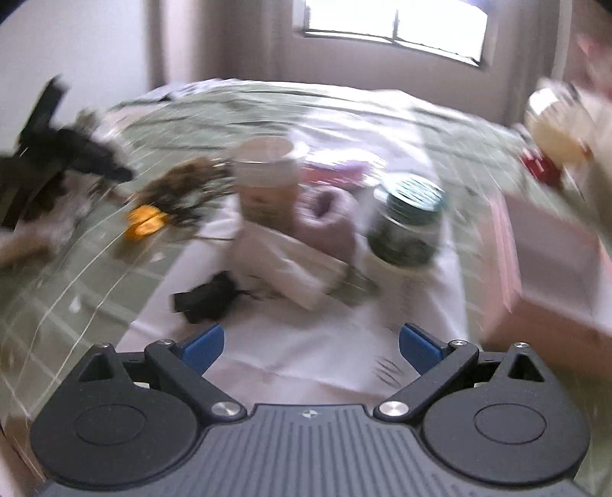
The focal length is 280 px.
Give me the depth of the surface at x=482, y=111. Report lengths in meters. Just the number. 1.581
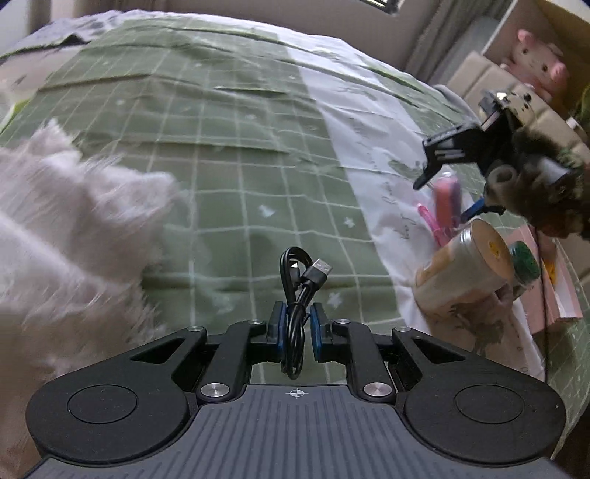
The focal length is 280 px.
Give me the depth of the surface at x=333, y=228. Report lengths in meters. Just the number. 0.292
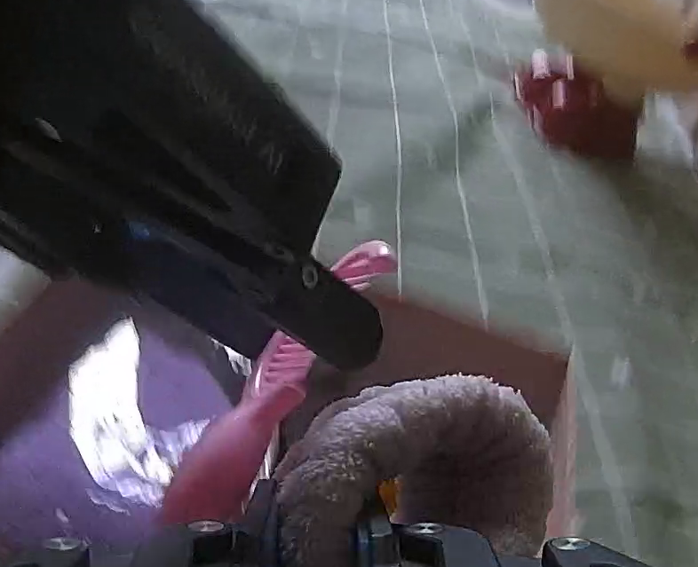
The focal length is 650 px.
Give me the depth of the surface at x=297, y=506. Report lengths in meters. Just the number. 0.103
